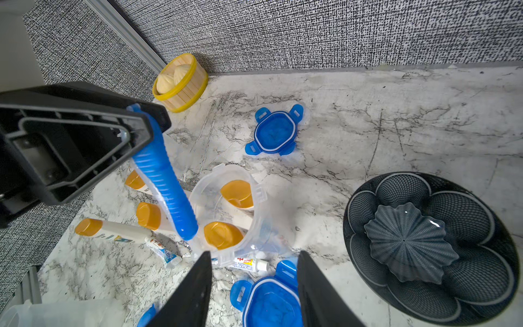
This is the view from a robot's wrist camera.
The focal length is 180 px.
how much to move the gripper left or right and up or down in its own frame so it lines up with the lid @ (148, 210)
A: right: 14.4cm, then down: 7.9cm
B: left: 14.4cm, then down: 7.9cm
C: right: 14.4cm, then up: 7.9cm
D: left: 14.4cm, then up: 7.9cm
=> B
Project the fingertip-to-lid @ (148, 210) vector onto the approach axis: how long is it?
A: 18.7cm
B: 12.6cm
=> B
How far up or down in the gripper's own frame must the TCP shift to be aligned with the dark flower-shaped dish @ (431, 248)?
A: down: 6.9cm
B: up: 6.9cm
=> A
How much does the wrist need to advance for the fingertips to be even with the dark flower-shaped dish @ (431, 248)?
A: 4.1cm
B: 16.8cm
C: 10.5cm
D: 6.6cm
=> D
